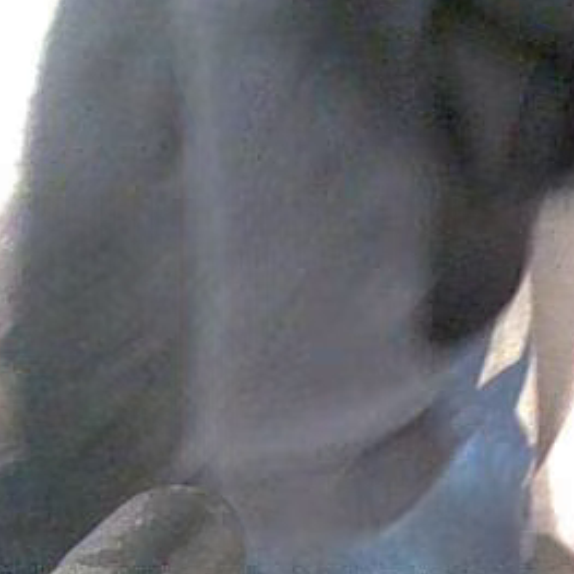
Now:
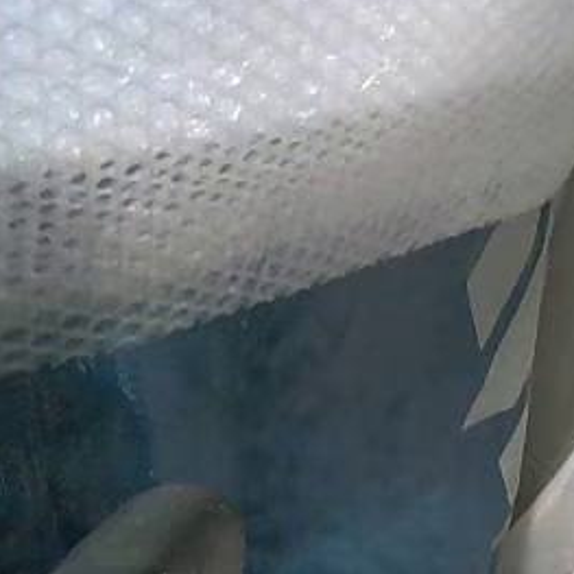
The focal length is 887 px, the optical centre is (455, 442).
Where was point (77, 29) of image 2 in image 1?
moved
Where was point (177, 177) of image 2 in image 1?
moved
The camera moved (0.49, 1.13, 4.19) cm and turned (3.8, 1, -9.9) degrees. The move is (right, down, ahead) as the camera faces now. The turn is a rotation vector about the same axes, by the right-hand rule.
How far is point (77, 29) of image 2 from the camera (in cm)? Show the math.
Same point in image 1: it moved, so can't triangulate
Depth by eye ≈ 19.7 cm
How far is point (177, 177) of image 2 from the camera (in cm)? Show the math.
Same point in image 1: it moved, so can't triangulate
Depth by eye ≈ 24.8 cm
